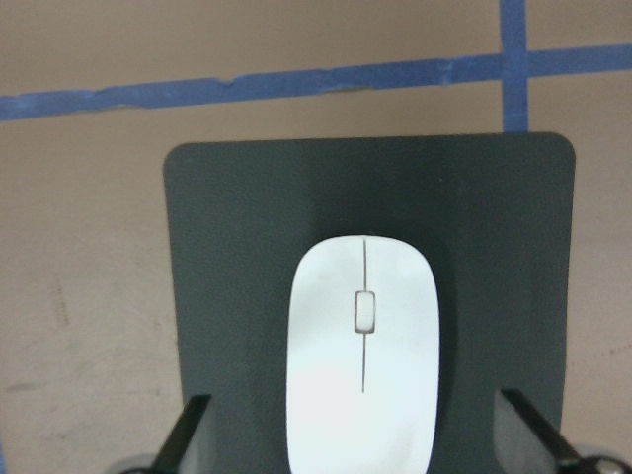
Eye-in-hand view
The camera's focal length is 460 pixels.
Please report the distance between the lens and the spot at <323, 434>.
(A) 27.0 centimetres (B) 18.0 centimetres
B
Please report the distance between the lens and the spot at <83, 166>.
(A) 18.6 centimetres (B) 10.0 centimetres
A
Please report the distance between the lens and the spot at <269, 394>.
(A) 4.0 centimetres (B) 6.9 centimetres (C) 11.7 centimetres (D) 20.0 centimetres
D
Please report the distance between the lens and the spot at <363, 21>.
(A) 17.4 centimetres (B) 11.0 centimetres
A
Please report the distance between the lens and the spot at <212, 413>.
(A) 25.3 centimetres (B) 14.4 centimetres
B
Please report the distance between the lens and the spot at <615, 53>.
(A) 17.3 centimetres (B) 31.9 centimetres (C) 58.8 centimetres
A
